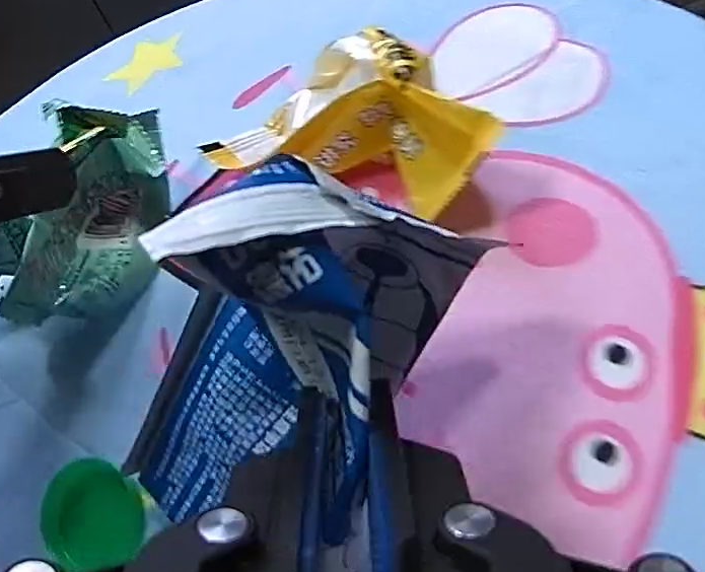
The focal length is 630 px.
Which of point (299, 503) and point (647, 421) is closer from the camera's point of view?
point (299, 503)

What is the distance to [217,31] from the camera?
306 mm

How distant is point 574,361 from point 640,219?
0.05 metres

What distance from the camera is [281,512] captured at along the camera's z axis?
8.6 centimetres

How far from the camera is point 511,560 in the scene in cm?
7.3

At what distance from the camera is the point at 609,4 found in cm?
23.3

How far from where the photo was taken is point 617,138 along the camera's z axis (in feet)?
0.64

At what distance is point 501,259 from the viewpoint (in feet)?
0.60

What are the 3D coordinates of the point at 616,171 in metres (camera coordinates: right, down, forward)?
(0.086, -0.036, 0.188)

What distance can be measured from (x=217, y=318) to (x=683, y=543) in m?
0.12

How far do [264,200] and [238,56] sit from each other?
20.6 cm

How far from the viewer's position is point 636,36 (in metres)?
0.22

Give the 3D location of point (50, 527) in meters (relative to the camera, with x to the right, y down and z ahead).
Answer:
(-0.094, 0.078, 0.170)

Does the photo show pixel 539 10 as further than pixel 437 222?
Yes

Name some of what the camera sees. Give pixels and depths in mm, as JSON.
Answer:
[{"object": "blue-and-white wrapper", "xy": [285, 322], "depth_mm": 114}]

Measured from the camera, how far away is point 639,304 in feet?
0.53

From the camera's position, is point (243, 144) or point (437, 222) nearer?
point (437, 222)

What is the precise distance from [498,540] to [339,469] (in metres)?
0.04
